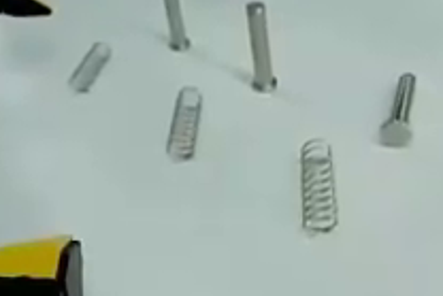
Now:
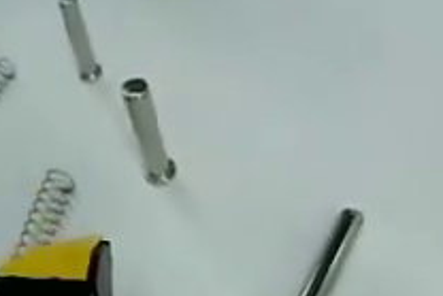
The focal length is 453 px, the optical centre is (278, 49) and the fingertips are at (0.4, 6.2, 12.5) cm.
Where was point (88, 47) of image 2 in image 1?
[180, 23]
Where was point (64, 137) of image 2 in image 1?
[176, 82]
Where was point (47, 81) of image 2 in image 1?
[142, 55]
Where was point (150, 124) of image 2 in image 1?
[263, 41]
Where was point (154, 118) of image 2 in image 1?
[266, 36]
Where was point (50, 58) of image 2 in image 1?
[138, 40]
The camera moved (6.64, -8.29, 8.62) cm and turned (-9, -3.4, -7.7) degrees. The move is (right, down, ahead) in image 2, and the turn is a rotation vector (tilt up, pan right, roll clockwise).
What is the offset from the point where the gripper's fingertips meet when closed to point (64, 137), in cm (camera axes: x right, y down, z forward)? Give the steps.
Match in image 1: (176, 82)
Lens distortion: too large to triangulate
Depth by eye: about 22.9 cm
Right of the camera: about -11.9 cm
Down from the camera: about 4.9 cm
From the fingertips = (right, down, depth) - fingertips = (-11.9, 4.9, 22.9) - (0.4, 6.2, 12.5) = (-12.3, -1.3, 10.4) cm
Between the fingers? no
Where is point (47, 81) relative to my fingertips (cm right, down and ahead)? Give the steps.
Match in image 1: (142, 55)
Lens distortion: too large to triangulate
Depth by eye: about 26.7 cm
Right of the camera: about -15.0 cm
Down from the camera: about 2.1 cm
From the fingertips = (right, down, depth) - fingertips = (-15.0, 2.1, 26.7) - (0.4, 6.2, 12.5) = (-15.4, -4.1, 14.2) cm
Between the fingers? no
